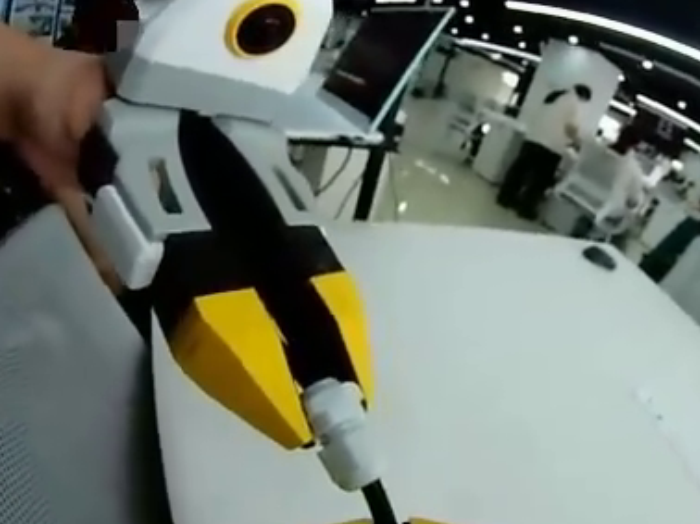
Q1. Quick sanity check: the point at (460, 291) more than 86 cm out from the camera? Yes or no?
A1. No.

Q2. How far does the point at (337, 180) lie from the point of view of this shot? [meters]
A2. 2.141 m.

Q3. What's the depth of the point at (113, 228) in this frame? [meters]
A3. 0.108 m.

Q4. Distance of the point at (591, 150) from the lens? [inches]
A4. 102.7 in.

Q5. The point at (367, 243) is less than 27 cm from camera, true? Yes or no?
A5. No.

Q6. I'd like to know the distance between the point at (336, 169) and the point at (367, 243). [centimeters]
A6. 159.4 cm.

